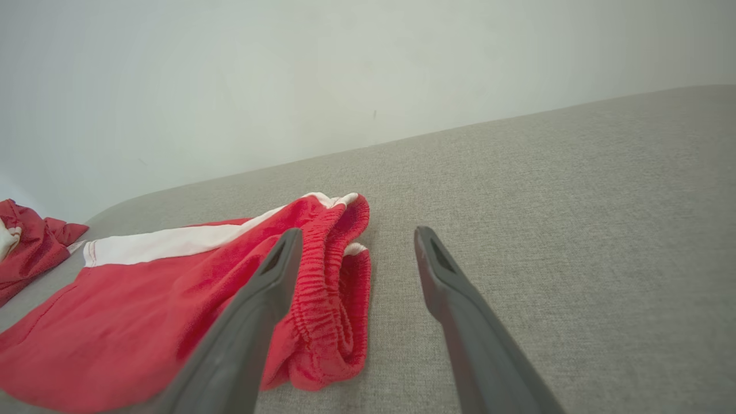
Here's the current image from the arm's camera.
Q1. Estimate the distance from the camera to the spot at pixel 432,54.
A1. 47.9 centimetres.

Q2. Estimate the distance from the camera to the spot at pixel 66,236.
A2. 40.7 centimetres.

Q3. Estimate the distance from the camera to the spot at pixel 375,357.
A3. 15.4 centimetres.

Q4. Estimate the distance from the camera to the spot at pixel 374,361.
A4. 15.2 centimetres.

Q5. Estimate the distance from the camera to the spot at pixel 567,172.
A5. 22.8 centimetres.

Q6. Estimate the distance from the camera to the spot at pixel 221,358.
A6. 6.1 centimetres.

Q7. For this image, determine the depth of the spot at pixel 59,290.
A7. 29.0 centimetres.

